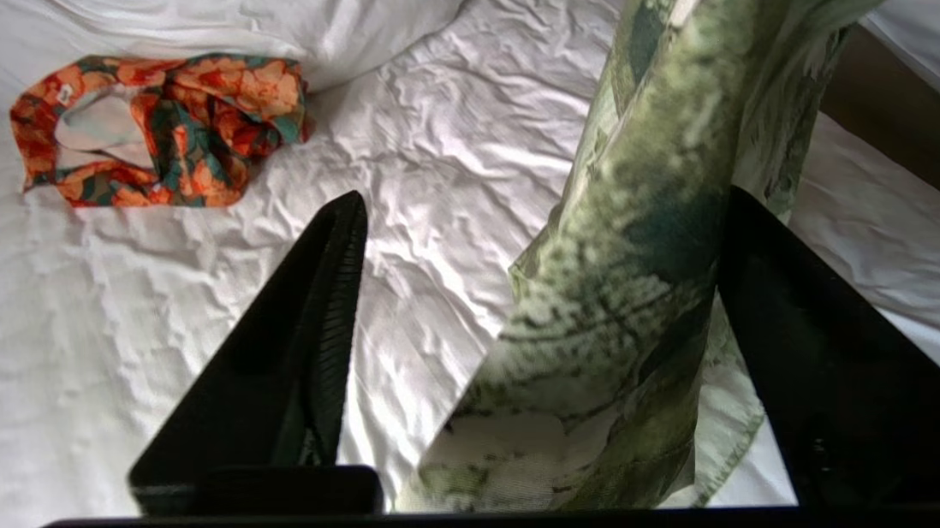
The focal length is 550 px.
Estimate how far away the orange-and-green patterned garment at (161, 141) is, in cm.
79.8
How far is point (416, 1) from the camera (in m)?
0.879
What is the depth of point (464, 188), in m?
0.753
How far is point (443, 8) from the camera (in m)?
0.919
